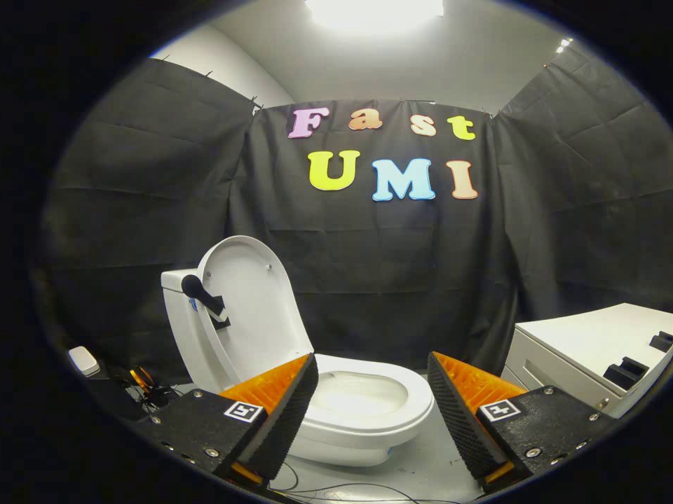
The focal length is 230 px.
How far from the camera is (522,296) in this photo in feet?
2.427

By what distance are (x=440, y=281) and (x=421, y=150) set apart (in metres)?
0.903

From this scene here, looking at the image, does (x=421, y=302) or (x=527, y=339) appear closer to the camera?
(x=527, y=339)

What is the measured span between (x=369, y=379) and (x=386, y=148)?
4.501 feet

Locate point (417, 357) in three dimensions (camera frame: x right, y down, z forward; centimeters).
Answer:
(41.3, 65.3, 105.5)

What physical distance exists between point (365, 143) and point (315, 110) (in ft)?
1.935

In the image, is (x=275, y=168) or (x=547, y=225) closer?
(x=547, y=225)

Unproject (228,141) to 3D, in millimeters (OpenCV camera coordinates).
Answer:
(-804, -886, 1322)

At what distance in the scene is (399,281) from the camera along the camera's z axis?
111.6 centimetres

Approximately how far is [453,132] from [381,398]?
64.76 inches

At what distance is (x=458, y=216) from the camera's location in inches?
42.69

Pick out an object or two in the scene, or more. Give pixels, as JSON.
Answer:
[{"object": "white cabinet", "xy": [596, 350]}, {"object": "small white box", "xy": [84, 360]}, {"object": "white toilet", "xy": [357, 413]}, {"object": "tank", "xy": [179, 308]}]

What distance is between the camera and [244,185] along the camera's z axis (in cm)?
136.5

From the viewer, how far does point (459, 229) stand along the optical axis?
42.24 inches

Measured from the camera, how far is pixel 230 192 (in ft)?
4.457

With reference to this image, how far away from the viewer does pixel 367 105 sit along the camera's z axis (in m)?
1.368

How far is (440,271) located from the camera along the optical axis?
1.078m

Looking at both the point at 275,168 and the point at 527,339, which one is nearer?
the point at 527,339
